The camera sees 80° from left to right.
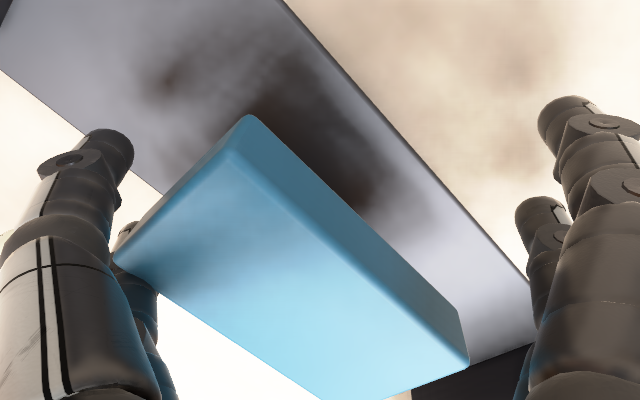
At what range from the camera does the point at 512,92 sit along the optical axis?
0.137 m

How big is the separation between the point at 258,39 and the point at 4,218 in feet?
0.548

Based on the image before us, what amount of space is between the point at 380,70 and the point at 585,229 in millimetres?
91

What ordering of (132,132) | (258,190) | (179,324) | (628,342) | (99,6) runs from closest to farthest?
(628,342)
(258,190)
(99,6)
(132,132)
(179,324)

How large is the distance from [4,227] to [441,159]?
221 millimetres

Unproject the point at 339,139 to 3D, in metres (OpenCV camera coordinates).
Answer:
(0.008, -0.024, 0.151)

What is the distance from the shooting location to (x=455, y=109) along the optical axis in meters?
0.142

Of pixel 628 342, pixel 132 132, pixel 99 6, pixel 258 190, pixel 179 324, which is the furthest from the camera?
pixel 179 324

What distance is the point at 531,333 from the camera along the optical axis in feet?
0.668

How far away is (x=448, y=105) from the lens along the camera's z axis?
142 millimetres

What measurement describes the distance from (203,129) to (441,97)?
9.3cm

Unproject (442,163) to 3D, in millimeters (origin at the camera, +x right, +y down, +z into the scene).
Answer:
(50, -15, 155)

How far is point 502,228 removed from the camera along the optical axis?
0.558ft

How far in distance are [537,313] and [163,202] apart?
0.108 meters

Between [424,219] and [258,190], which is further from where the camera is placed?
[424,219]

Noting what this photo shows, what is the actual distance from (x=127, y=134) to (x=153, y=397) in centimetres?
13.2

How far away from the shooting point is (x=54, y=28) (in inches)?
5.41

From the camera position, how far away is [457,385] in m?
0.220

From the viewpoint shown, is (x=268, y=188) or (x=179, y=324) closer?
(x=268, y=188)

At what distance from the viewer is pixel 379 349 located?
12.9cm

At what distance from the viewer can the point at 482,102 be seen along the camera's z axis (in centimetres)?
14.0

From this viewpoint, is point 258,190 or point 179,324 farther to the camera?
point 179,324

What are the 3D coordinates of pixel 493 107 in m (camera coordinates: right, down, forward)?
(0.064, -0.034, 0.140)
